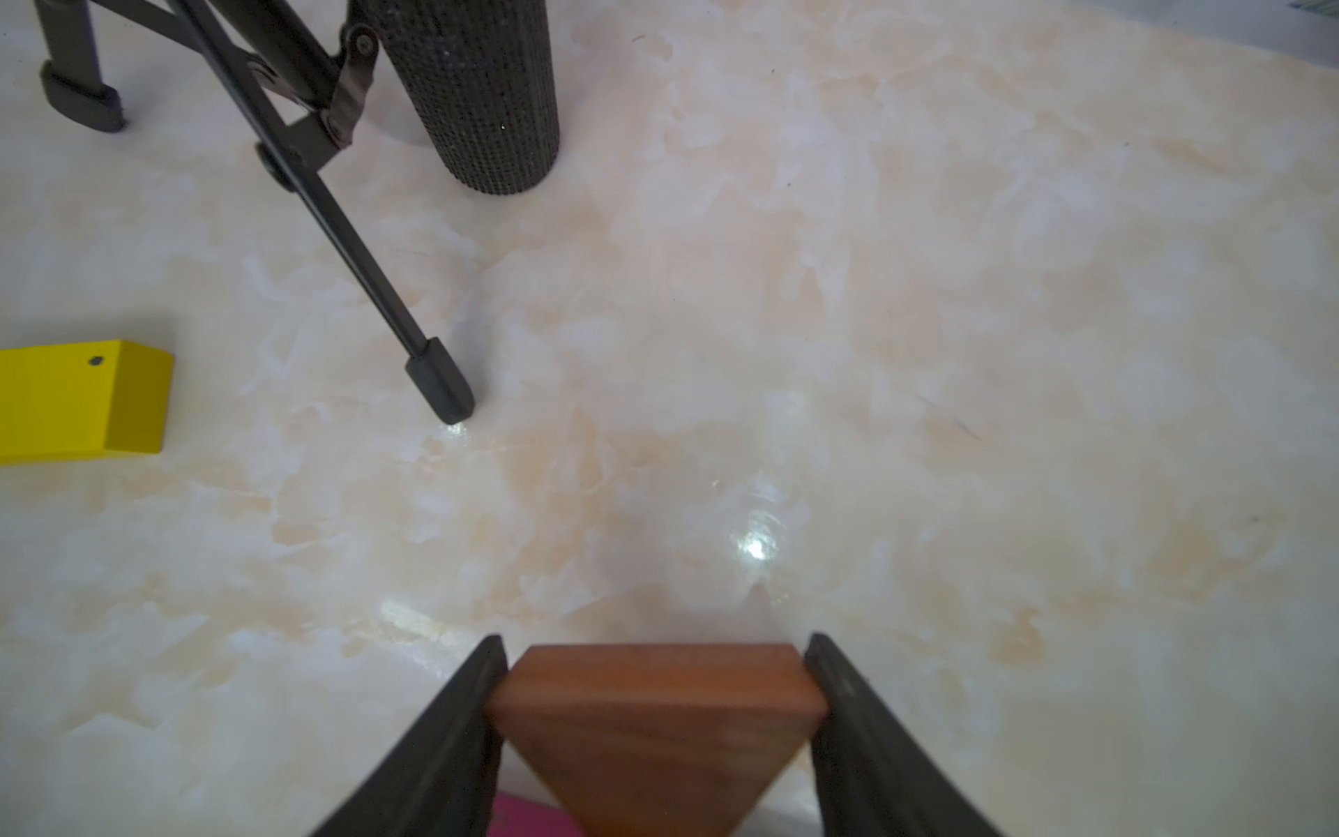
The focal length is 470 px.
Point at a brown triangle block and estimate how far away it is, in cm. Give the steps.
Pixel: (657, 736)
Opposite edges: (510, 741), (805, 741)
Size in the image = 805 − 510 = 295 px
Physical size ≈ 4.8 cm
Distance = focal length × physical size / size in the image = 470 × 4.8 / 295 = 7.6 cm
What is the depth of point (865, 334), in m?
0.143
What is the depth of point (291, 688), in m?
0.129
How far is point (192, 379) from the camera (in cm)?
14.8
